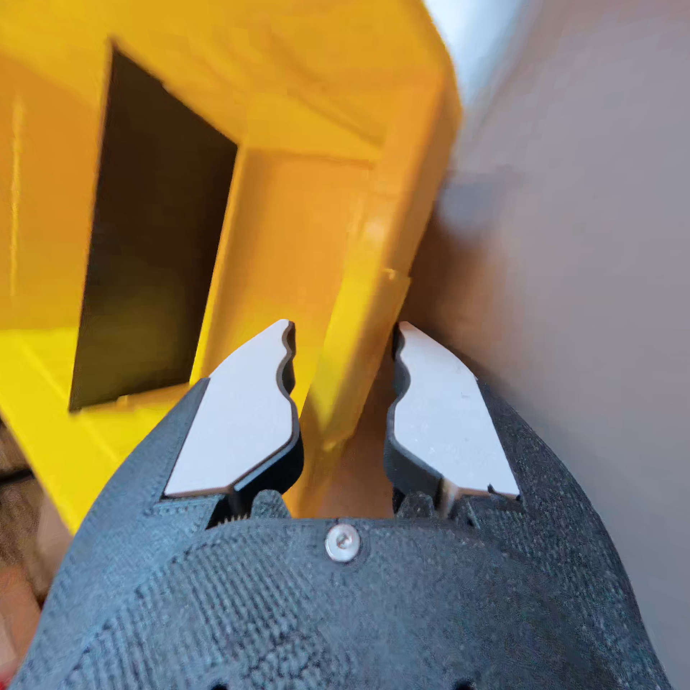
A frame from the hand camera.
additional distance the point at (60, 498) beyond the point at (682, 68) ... 3.4 cm
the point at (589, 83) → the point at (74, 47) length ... 24.5 cm
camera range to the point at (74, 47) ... 15.2 cm
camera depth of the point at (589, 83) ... 11.0 cm
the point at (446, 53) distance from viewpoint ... 8.4 cm
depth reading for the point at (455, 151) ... 13.5 cm
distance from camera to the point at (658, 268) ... 10.4 cm
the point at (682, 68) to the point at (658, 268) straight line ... 6.7 cm
